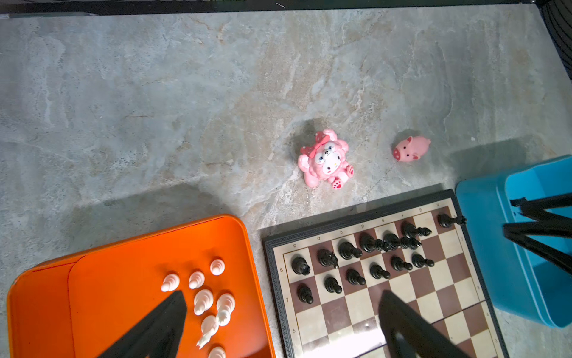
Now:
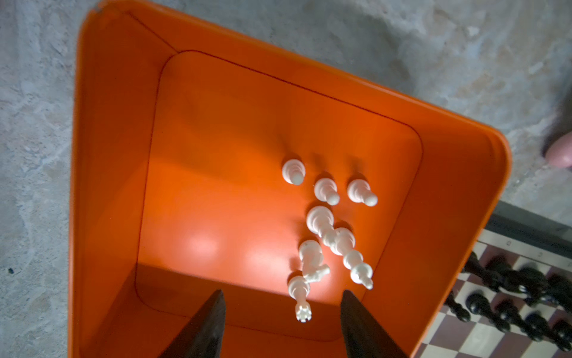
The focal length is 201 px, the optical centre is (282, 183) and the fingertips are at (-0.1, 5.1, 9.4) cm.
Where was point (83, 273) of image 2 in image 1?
out of view
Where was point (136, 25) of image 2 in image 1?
[40, 272]
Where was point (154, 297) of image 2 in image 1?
out of view
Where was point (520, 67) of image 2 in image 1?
[263, 160]
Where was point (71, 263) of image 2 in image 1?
out of view
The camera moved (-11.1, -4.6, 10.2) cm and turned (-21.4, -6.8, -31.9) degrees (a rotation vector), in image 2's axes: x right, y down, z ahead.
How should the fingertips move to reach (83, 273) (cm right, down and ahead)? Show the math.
In image 1: out of view, so can't triangulate
Depth ≈ 9.6 cm
Right of the camera ≈ -9.5 cm
Down from the camera ≈ 4.0 cm
Offset = (right, down, depth) − fingertips = (-9.5, 4.0, 9.6) − (-0.1, 5.1, 9.4) = (-9.4, -1.1, 0.2) cm
Between the fingers? no
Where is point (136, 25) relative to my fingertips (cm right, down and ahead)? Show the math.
In image 1: (40, 272)
Lens distortion: small, but non-square pixels can throw off triangulation
Depth ≈ 8.3 cm
Right of the camera ≈ -6.0 cm
Down from the camera ≈ -6.2 cm
Offset = (right, down, depth) − fingertips = (-6.0, -6.2, 8.3) − (-0.1, 5.1, 9.4) = (-5.9, -11.3, -1.1) cm
Between the fingers? no
